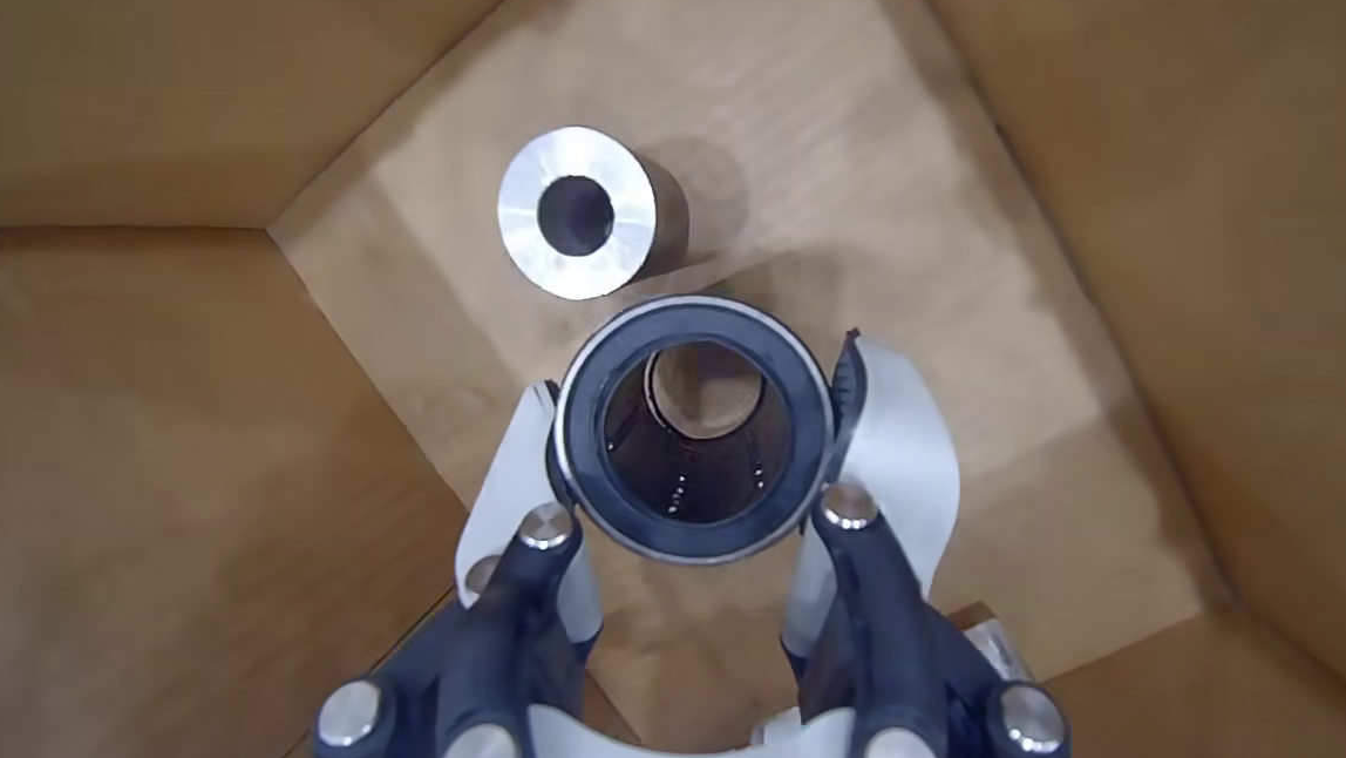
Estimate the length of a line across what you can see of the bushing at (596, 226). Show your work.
Actual size ~ 3.7 cm
Edges: (558, 129), (620, 287)
Apparent size = sqrt((620 - 558)**2 + (287 - 129)**2) = 170 px
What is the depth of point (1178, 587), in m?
0.17
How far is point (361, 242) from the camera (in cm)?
18.7
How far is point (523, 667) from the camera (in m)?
0.07
